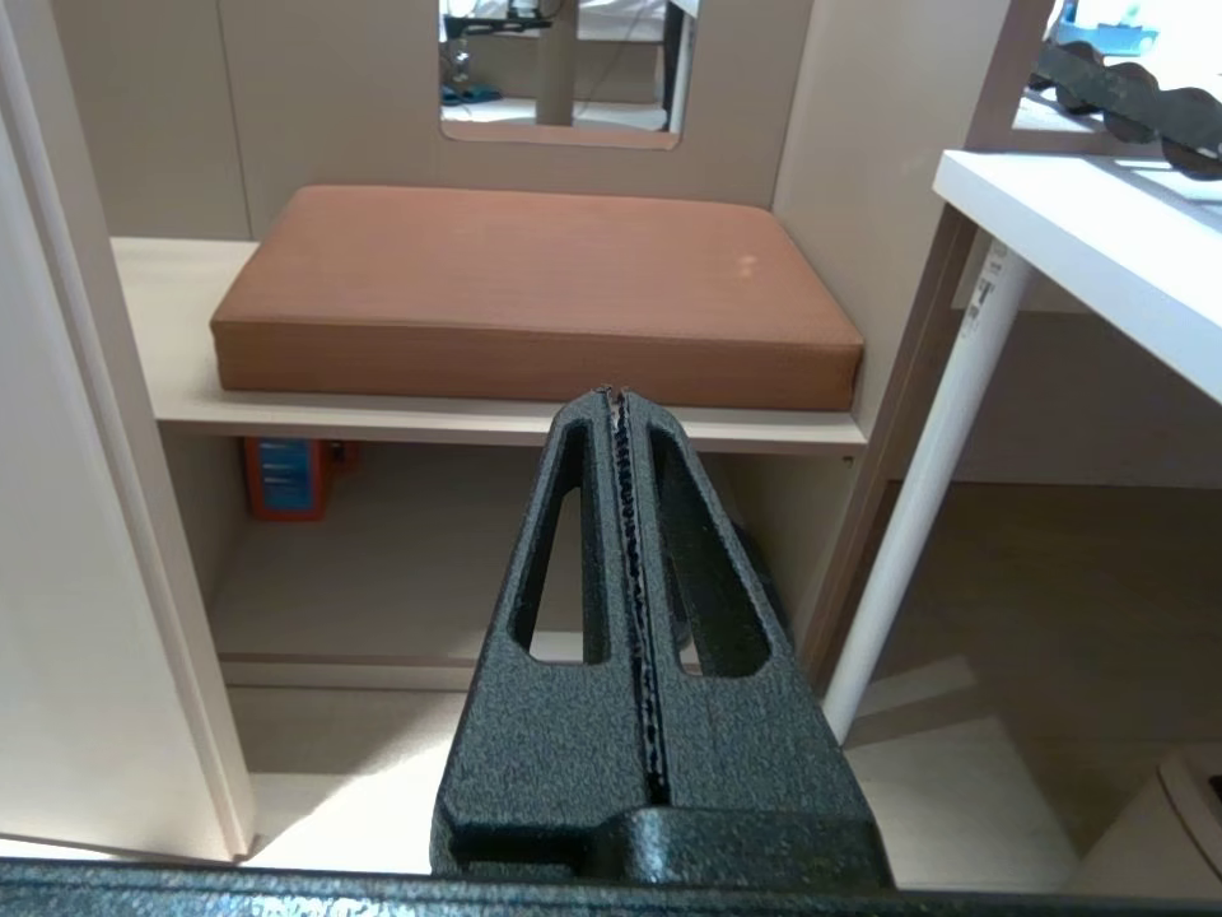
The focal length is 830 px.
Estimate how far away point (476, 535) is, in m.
1.27
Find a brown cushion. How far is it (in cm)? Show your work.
Location: (419, 291)
Opposite edges: (232, 285), (837, 307)
Apparent span = sqrt((837 - 232)**2 + (307 - 285)**2) = 605 px
Actual span ~ 69.0 cm
Distance from the camera = focal length * actual span / apparent span = 830 * 69.0 / 605 = 94.7 cm
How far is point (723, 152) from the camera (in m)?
1.21
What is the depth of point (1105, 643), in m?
1.24
